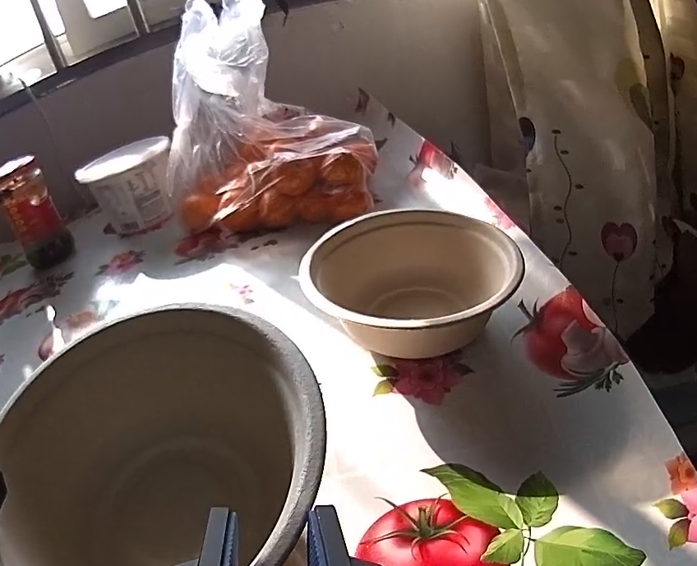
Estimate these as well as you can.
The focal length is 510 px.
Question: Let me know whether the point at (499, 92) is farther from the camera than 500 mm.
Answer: yes

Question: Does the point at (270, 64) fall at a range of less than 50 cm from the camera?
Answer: no

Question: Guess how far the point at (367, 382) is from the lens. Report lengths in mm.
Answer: 292 mm

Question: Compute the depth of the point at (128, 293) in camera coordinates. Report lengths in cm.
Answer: 44.0 cm

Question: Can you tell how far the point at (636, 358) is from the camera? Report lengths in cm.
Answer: 64.3 cm

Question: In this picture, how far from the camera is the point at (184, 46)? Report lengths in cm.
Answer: 42.4 cm

